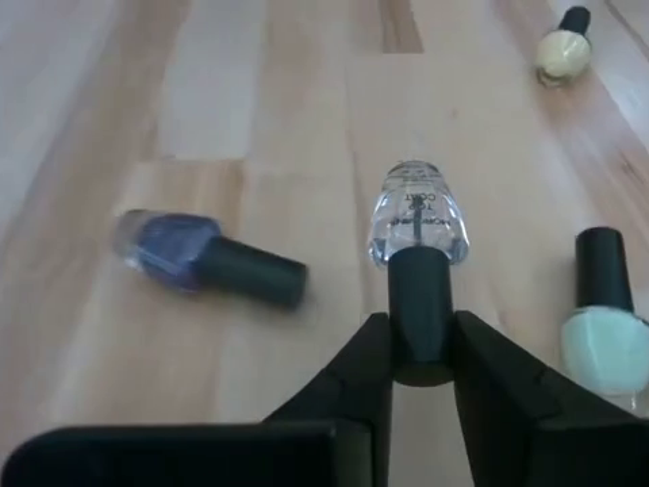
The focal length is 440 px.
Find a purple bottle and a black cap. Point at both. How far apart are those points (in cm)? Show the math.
Purple bottle: at (172, 244), depth: about 13.7 cm
Black cap: at (602, 265), depth: about 14.2 cm
Difference across the image: about 13.7 cm
Depth difference = 14.2 - 13.7 = 0.5 cm
Total distance = sqrt(difference across the image^2 + depth difference^2) = sqrt(13.7^2 + 0.5^2) = 13.7 cm
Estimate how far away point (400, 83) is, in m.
0.22
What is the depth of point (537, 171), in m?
0.19
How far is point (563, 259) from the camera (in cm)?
15.8
